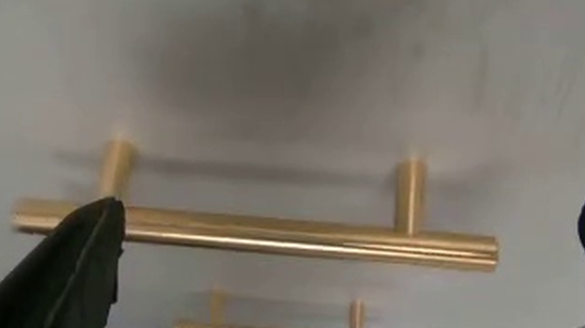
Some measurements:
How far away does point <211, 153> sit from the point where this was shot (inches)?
approximately 8.3in
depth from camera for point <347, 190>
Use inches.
approximately 9.0in
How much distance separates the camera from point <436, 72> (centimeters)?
approximately 15.8cm
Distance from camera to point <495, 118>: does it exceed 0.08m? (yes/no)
yes
